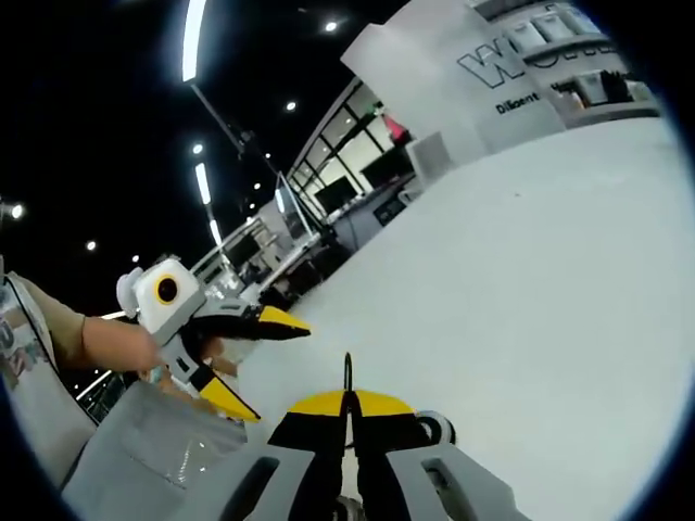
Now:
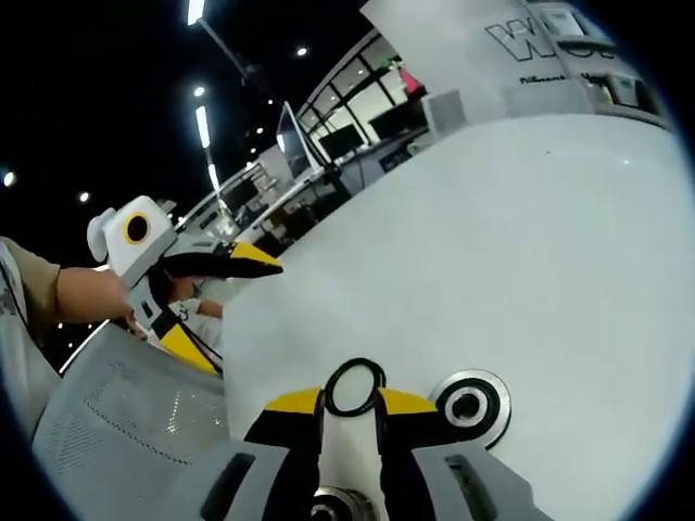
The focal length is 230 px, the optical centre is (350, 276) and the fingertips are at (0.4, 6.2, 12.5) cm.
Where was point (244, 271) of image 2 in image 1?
[273, 334]
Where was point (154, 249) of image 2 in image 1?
[185, 309]
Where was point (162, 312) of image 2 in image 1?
[198, 367]
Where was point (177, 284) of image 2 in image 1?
[208, 343]
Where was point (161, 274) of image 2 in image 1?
[193, 333]
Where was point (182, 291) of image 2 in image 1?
[213, 349]
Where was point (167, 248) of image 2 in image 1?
[197, 309]
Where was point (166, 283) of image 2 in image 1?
[197, 342]
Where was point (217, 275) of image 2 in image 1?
[247, 336]
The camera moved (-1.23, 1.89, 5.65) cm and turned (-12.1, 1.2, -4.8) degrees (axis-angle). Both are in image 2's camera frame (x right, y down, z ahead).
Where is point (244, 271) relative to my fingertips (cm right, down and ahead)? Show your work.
Same point in image 1: (273, 334)
Lens distortion: too large to triangulate
Depth by eye ≈ 18.5 cm
Right of the camera ≈ -9.1 cm
Down from the camera ≈ -0.4 cm
From the fingertips = (right, down, depth) - fingertips = (-9.1, -0.4, 18.5) - (0.4, 6.2, 12.5) = (-9.5, -6.6, 6.0) cm
Between the fingers? no
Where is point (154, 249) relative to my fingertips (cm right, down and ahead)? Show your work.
Same point in image 1: (185, 309)
Lens distortion: too large to triangulate
Depth by eye ≈ 16.1 cm
Right of the camera ≈ -18.8 cm
Down from the camera ≈ -2.7 cm
From the fingertips = (right, down, depth) - fingertips = (-18.8, -2.7, 16.1) - (0.4, 6.2, 12.5) = (-19.2, -8.9, 3.6) cm
Between the fingers? no
